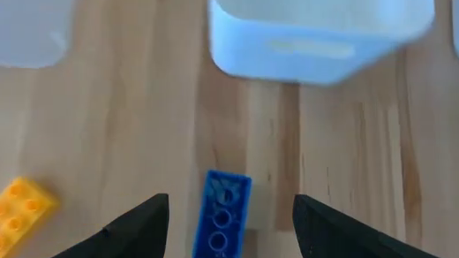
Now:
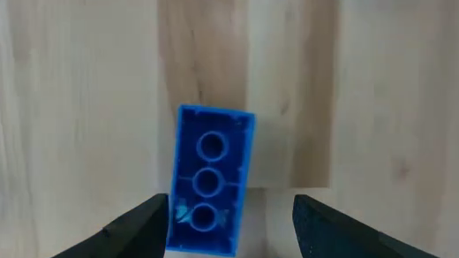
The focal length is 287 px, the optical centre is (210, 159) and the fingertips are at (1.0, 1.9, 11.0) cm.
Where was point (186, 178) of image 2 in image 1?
[209, 216]
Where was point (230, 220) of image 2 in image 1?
[235, 244]
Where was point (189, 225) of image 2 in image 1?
[208, 246]
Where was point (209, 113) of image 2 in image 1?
[225, 175]
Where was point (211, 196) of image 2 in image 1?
[223, 227]
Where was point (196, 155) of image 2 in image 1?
[216, 201]
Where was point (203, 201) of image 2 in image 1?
[218, 231]
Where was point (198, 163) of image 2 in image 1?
[216, 207]
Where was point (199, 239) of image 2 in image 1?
[214, 257]
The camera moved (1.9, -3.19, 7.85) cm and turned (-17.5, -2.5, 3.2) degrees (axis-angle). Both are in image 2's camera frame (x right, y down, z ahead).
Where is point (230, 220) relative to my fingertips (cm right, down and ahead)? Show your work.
Match in image 1: (235, 244)
Lens distortion: small
Corrected for the turn = (235, 244) rotated by (17.5, 2.5, -3.2) degrees = (249, 152)
Shift in y = 152 - 220 = -68 px
Pixels from centre = 152 - 159 = -7 px
Depth = (focal length * move down - pixels from centre * move ahead) / shift = (287 * (-3.19) - (-7) * 7.85) / (-68) = (-915.53 - (-54.95)) / (-68) = -860.58 / (-68) = 12.7 cm
Right of the camera = (x - centre x) * depth / focal length = (230 - 210) * 12.7 / 287 = 0.9 cm
Down from the camera = (y - centre y) * depth / focal length = (220 - 159) * 12.7 / 287 = 2.7 cm
Offset = (right, down, depth) - fingertips = (0.9, 2.7, 12.7) - (1.0, 1.9, 11.0) = (-0.1, 0.8, 1.7) cm
Between the fingers? maybe
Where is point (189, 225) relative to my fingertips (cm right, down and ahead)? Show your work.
Match in image 1: (208, 246)
Lens distortion: small
Corrected for the turn = (208, 246) rotated by (17.5, 2.5, -3.2) degrees = (223, 156)
Shift in y = 156 - 225 = -69 px
Pixels from centre = 156 - 159 = -3 px
Depth = (focal length * move down - pixels from centre * move ahead) / shift = (287 * (-3.19) - (-3) * 7.85) / (-69) = (-915.53 - (-23.55)) / (-69) = -891.98 / (-69) = 12.9 cm
Right of the camera = (x - centre x) * depth / focal length = (189 - 210) * 12.9 / 287 = -0.9 cm
Down from the camera = (y - centre y) * depth / focal length = (225 - 159) * 12.9 / 287 = 3.0 cm
Offset = (right, down, depth) - fingertips = (-0.9, 3.0, 12.9) - (1.0, 1.9, 11.0) = (-1.9, 1.1, 1.9) cm
Between the fingers? maybe
